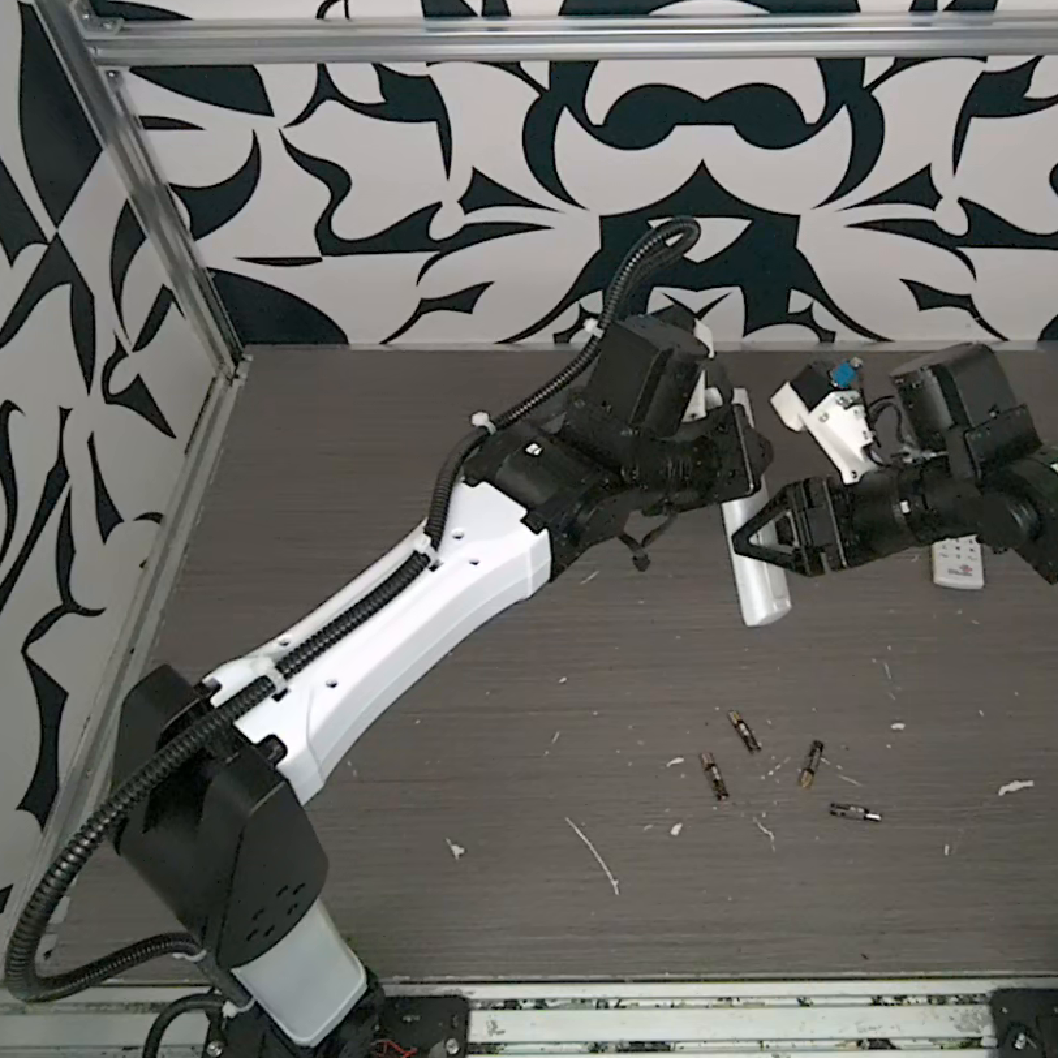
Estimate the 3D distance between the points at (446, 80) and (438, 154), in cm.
9.4
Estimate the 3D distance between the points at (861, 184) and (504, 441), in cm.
68.9
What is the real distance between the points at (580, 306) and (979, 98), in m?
0.513
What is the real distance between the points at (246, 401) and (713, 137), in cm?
64.6
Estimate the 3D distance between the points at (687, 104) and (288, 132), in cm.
42.2
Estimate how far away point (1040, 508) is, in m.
0.549
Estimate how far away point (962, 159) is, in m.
1.084
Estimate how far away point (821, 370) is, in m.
0.703
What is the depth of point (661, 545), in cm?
68.8
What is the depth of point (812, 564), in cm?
67.3
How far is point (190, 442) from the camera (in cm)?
120.6
